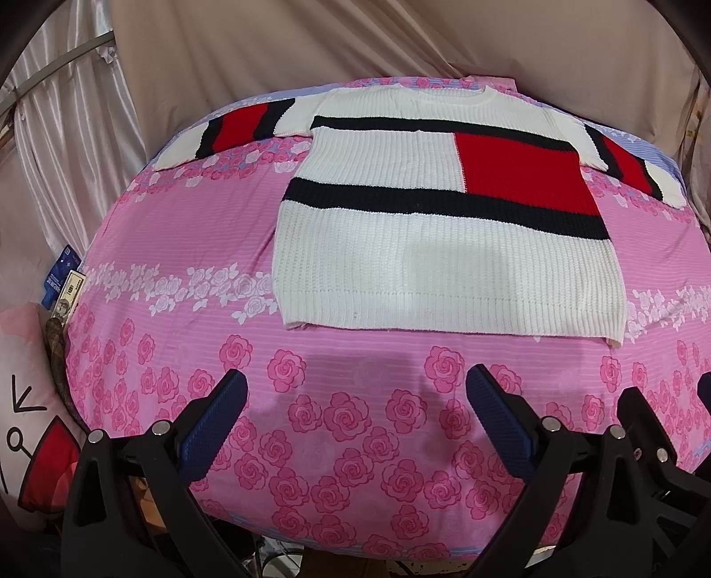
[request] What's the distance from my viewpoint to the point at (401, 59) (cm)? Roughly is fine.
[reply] 37cm
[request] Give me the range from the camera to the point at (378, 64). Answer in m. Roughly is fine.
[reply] 0.38m
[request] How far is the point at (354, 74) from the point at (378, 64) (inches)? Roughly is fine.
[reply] 2in
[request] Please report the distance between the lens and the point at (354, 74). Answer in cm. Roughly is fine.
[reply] 40cm
